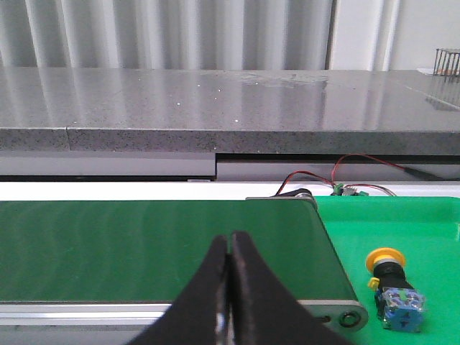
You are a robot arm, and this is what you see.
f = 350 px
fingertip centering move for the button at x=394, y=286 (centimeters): 15.0 right and 15.1 down
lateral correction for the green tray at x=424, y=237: right
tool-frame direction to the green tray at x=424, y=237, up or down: down
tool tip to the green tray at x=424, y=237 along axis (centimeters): 28.8
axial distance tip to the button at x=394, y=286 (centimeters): 17.3
